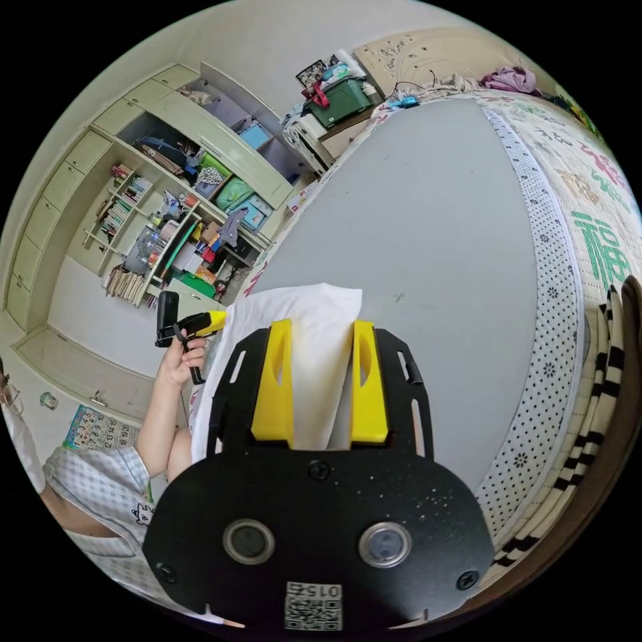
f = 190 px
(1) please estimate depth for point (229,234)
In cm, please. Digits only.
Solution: 138.8
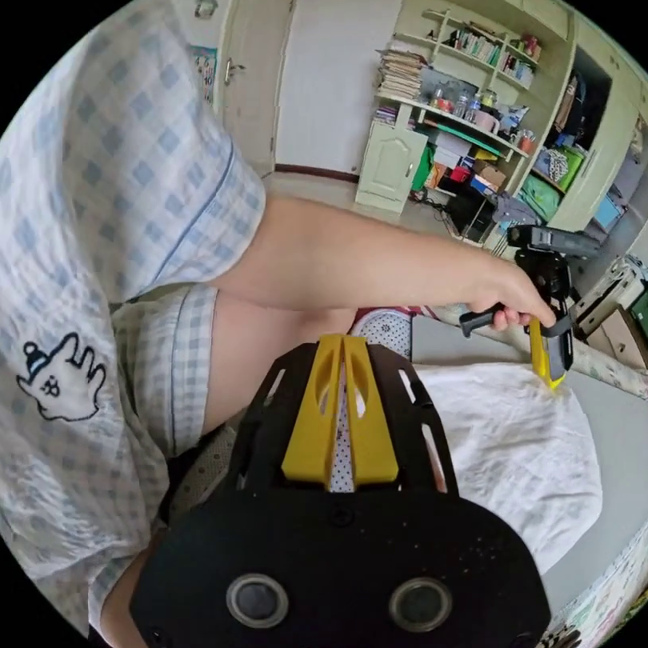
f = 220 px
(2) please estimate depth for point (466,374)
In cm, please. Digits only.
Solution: 22.9
